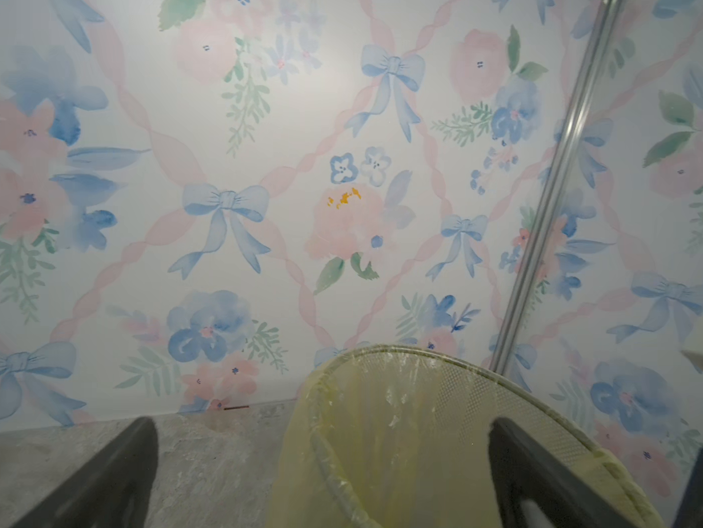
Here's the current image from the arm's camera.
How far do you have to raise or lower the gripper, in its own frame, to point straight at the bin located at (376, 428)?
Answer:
9.3 inches down.
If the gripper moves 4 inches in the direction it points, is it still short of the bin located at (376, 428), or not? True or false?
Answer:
True.
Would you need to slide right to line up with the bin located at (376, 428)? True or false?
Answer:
True.
